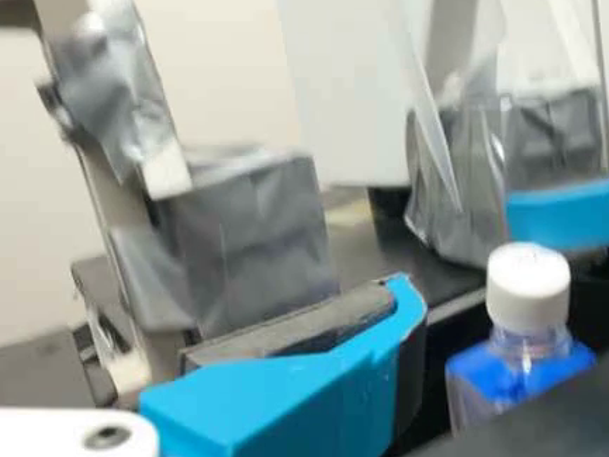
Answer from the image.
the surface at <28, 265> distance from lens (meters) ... 1.045
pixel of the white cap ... <529, 287>
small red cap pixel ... Not in the image.
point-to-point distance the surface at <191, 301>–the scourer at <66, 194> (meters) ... Scourer not visible.
